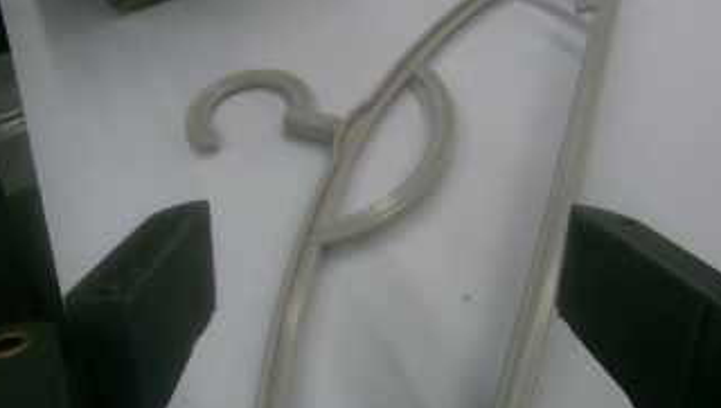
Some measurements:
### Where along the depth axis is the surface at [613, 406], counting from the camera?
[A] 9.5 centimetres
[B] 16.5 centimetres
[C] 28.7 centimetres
B

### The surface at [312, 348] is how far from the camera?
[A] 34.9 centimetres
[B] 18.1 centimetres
B

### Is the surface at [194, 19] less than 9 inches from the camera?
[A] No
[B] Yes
A

